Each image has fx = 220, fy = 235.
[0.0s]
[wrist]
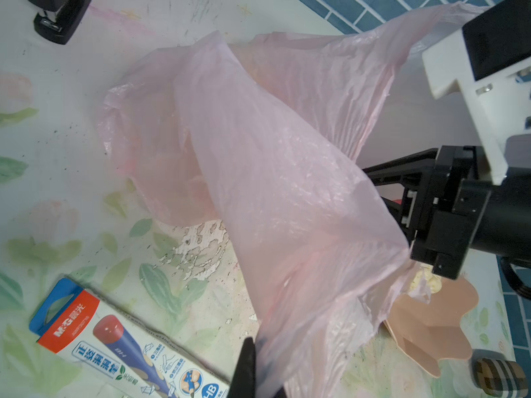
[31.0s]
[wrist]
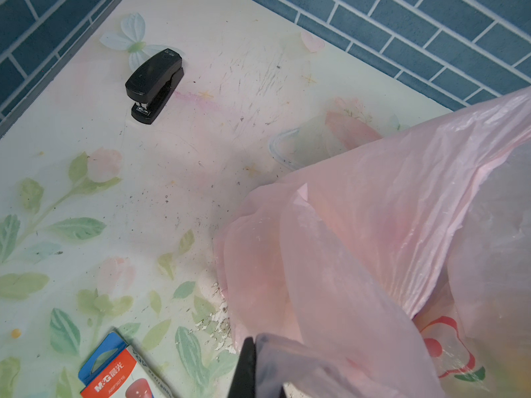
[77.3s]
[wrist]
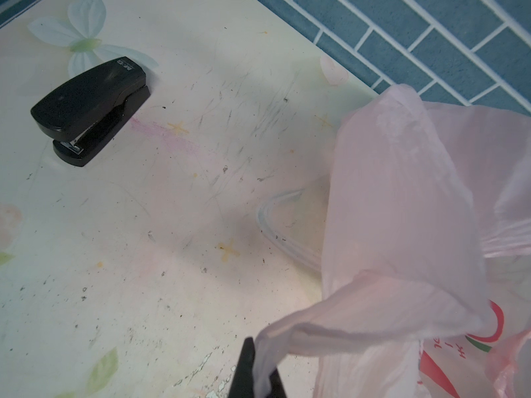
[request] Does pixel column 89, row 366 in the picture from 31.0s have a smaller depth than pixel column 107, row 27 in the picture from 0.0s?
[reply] Yes
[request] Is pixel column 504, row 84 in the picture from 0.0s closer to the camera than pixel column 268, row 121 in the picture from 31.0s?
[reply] Yes
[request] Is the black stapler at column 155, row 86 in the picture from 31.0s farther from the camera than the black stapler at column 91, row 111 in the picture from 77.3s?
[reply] Yes
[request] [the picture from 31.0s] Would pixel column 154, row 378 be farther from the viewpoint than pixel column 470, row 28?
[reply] No
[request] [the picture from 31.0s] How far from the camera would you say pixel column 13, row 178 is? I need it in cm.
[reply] 24.8 centimetres
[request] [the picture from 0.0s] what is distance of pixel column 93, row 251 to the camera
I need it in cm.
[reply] 21.7 centimetres
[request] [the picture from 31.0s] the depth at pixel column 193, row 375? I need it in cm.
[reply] 22.8 centimetres
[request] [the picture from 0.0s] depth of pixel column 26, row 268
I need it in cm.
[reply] 19.0 centimetres
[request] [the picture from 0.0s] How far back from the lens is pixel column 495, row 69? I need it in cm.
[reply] 13.2 centimetres
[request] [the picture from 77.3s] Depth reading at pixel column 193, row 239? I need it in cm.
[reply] 21.8 centimetres
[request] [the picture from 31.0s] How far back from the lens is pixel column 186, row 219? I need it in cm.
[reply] 28.6 centimetres
